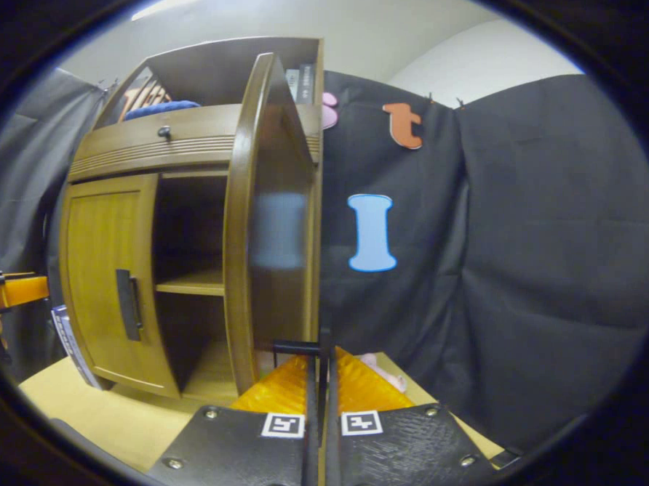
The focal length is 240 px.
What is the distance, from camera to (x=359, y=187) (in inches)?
33.09

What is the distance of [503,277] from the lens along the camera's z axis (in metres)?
0.69

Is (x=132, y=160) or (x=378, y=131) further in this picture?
(x=378, y=131)

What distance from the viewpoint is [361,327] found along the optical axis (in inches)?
32.13

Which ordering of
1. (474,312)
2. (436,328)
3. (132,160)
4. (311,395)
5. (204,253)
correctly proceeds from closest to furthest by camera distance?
(311,395) < (132,160) < (204,253) < (474,312) < (436,328)

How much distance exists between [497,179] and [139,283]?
1.22m

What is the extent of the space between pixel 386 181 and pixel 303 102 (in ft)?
1.62

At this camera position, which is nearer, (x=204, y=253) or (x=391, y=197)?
(x=204, y=253)

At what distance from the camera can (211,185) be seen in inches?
15.92

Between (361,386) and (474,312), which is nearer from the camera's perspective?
(361,386)

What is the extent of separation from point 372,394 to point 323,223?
73.6cm

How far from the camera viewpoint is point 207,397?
355mm

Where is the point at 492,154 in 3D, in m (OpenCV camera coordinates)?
(0.760, -0.468, 0.787)

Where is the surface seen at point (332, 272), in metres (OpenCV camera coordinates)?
(0.027, 0.116, 0.795)

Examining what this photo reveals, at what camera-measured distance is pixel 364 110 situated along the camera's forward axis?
86.5cm

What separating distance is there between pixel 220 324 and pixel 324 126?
910 mm

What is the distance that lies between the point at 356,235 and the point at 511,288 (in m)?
0.64

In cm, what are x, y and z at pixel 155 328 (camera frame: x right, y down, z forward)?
(-31.1, 17.5, 31.8)

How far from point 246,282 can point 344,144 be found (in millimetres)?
870

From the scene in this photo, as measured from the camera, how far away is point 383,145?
0.87m

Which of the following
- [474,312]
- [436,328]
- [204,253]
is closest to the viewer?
[204,253]

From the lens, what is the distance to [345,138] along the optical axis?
84.1 cm

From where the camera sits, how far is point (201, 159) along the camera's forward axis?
1.104ft
